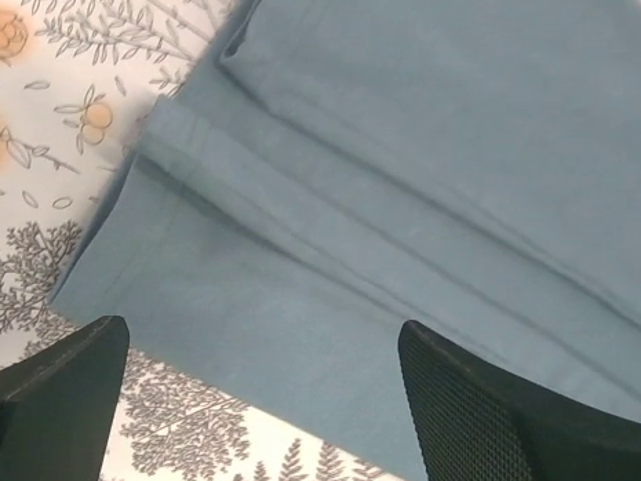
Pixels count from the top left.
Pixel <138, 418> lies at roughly 231 mm from the camera.
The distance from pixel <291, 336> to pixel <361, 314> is 35 mm.
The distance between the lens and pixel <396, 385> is 268 mm.
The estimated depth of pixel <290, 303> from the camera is 243 mm.
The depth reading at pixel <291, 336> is 246 mm.
